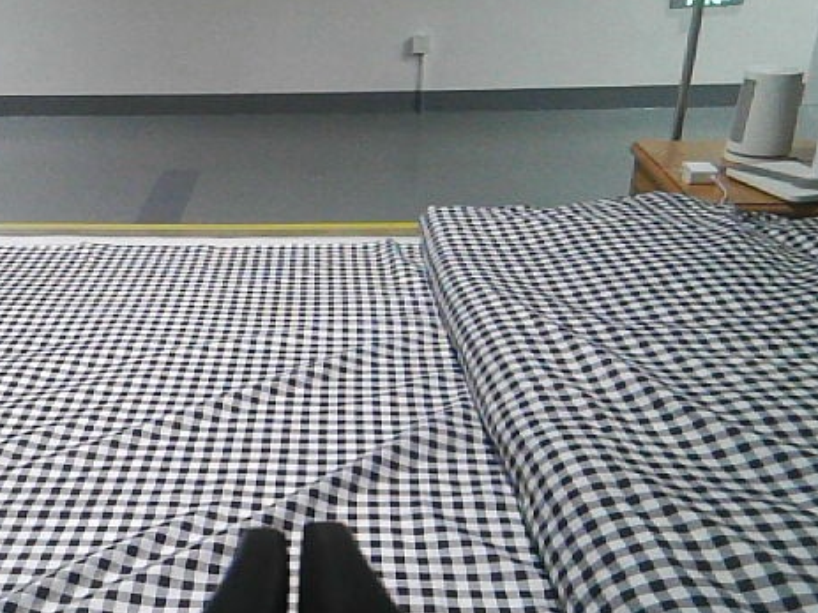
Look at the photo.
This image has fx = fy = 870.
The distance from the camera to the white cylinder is 1.84 metres.
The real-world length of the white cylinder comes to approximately 0.18 metres.
